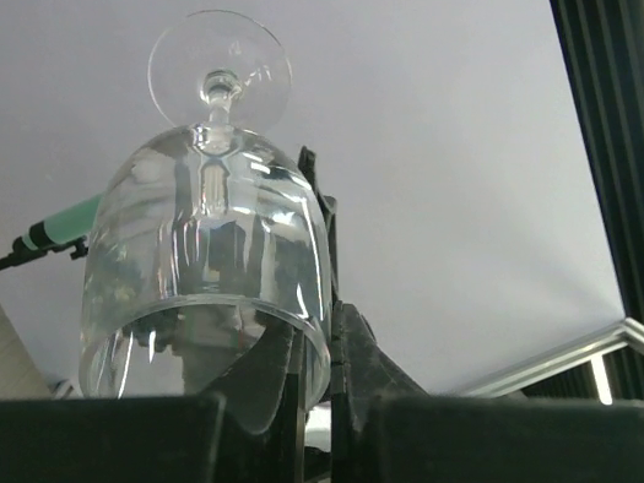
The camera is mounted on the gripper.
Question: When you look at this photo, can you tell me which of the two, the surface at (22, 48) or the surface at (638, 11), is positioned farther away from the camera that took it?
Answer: the surface at (638, 11)

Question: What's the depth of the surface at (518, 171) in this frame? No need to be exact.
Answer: 84 cm

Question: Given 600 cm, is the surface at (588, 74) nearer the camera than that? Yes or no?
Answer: yes

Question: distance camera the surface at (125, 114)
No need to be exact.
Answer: 76 cm

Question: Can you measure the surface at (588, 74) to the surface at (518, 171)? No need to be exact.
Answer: 209 cm

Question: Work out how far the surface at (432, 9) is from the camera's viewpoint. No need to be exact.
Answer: 77 cm

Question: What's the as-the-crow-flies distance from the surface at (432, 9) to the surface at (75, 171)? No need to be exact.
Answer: 57 cm

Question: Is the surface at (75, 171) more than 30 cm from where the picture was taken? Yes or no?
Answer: yes

